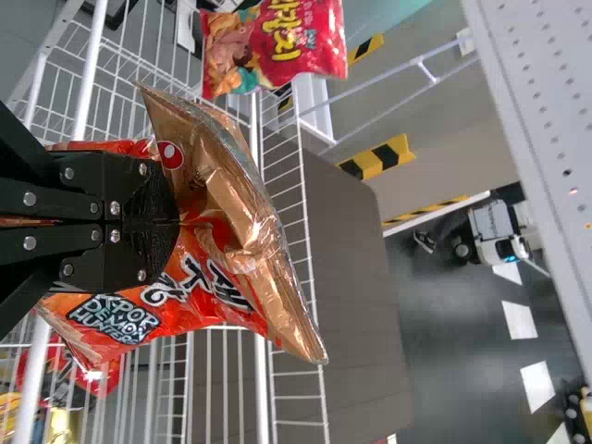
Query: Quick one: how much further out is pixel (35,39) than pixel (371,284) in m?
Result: 0.25 metres.
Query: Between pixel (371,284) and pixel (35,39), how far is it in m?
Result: 1.49 metres or so.
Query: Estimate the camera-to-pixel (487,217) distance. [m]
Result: About 3.90 metres.
